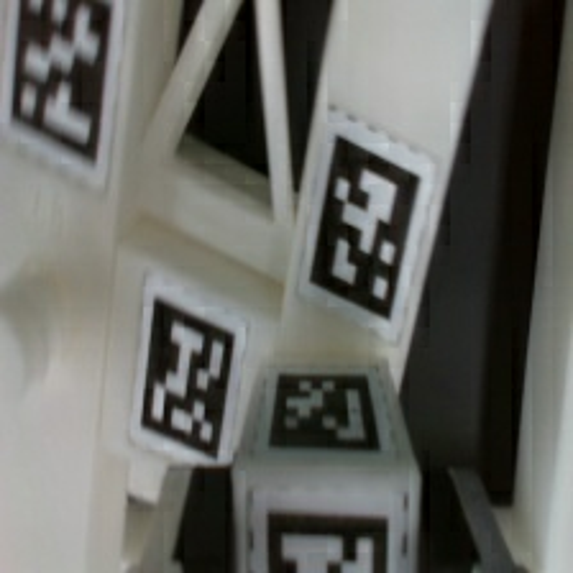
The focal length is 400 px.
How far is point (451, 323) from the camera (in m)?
0.20
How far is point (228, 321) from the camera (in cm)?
9.6
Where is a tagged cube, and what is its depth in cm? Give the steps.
Position in the image: (326, 479)
Edges: (234, 470), (418, 470)
Apparent span = 418 − 234 = 184 px
Actual span ≈ 2.8 cm
Distance from the camera = focal length × actual span / apparent span = 400 × 2.8 / 184 = 6.1 cm
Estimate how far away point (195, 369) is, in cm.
9.8
